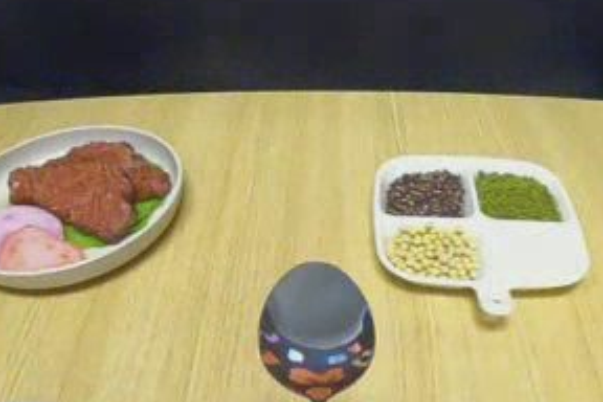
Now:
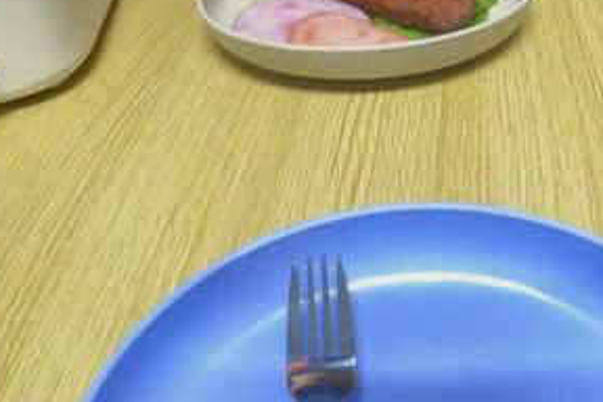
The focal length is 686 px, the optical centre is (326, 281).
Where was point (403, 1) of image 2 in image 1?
[82, 215]
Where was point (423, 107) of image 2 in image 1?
[77, 309]
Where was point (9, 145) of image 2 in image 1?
out of view
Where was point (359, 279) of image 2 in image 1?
out of view
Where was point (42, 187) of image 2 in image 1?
out of view
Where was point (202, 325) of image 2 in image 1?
out of view
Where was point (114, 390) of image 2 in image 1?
out of view
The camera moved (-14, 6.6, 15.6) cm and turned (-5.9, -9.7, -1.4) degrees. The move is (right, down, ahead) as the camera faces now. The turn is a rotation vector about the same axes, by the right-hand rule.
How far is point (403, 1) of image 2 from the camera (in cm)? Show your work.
In image 1: (82, 215)
Lens distortion: too large to triangulate
Depth ≈ 35.7 cm
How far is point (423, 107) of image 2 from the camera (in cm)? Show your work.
In image 1: (77, 309)
Lens distortion: too large to triangulate
Depth ≈ 31.8 cm
